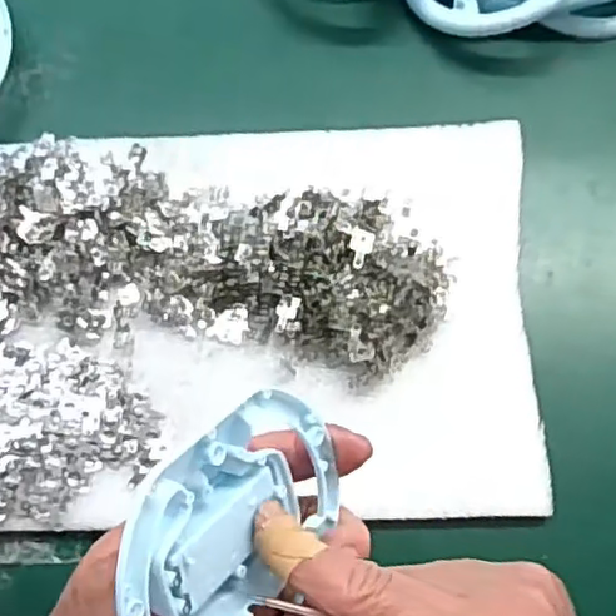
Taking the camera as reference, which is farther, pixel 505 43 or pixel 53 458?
pixel 505 43

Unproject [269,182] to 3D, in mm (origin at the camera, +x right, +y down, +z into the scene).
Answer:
(-19, -57, 394)

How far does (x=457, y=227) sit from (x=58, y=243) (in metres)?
0.185

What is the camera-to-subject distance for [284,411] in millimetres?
263

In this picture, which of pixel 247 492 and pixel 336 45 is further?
pixel 336 45

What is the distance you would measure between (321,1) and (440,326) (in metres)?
0.183

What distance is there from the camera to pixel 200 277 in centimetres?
36.9

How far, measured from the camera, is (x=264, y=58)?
442 mm

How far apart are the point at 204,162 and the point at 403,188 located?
0.314ft

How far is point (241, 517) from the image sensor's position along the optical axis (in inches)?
10.01

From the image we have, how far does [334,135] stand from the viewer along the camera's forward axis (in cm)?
40.5

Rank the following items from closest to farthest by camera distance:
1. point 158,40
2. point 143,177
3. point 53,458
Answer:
1. point 53,458
2. point 143,177
3. point 158,40

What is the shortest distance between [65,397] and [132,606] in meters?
0.163

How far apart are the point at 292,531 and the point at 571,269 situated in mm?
210

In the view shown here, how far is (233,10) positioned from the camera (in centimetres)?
44.1

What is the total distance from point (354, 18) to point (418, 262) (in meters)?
0.147

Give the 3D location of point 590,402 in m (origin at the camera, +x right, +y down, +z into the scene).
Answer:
(0.132, 0.046, 0.377)

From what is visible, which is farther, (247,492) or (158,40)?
(158,40)

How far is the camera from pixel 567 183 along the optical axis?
1.342 ft

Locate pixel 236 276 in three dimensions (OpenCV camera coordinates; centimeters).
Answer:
(-3.3, -1.3, 36.7)

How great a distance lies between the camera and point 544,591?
0.808 ft

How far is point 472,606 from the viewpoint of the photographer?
229 mm

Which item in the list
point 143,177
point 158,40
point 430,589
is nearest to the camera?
point 430,589
